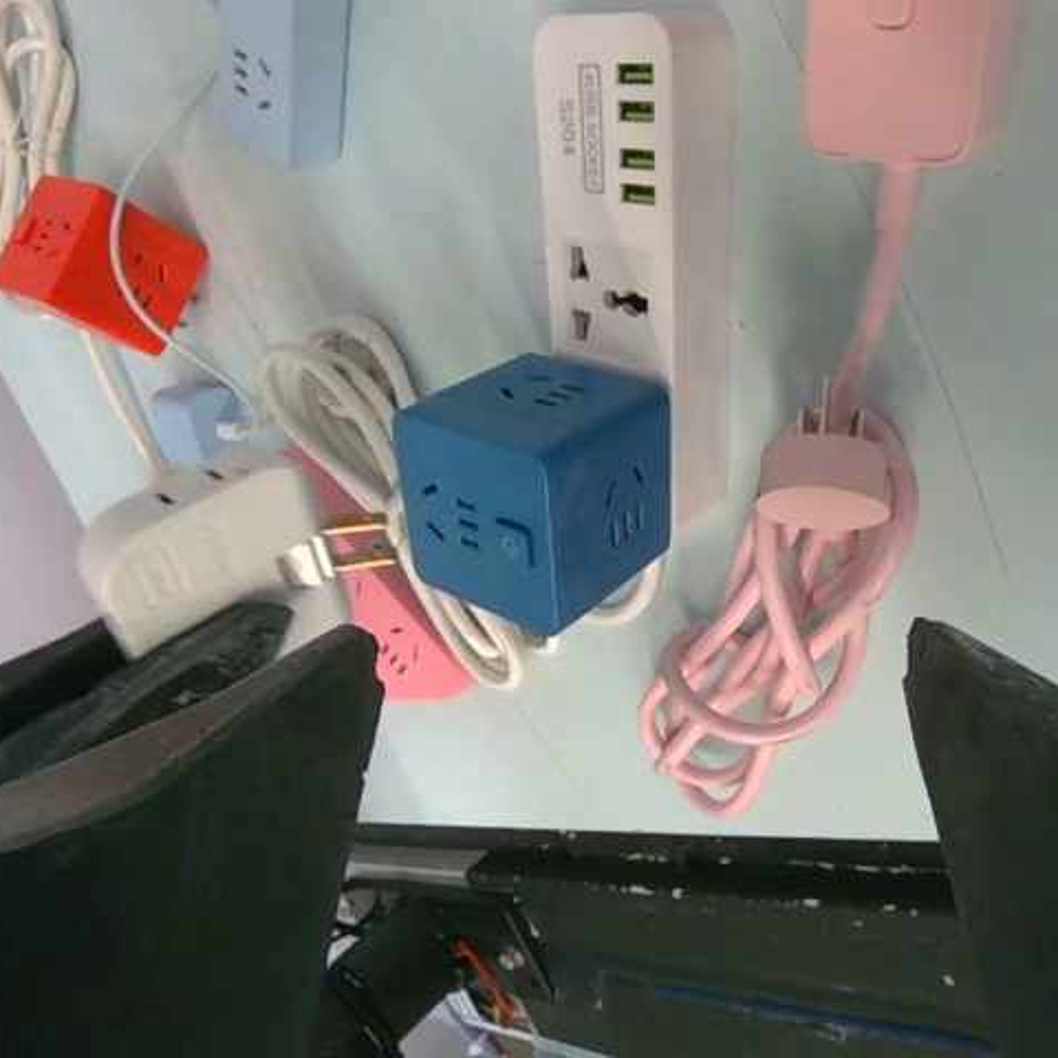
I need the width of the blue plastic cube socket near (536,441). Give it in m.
0.080 m
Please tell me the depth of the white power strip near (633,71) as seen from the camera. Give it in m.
0.256 m
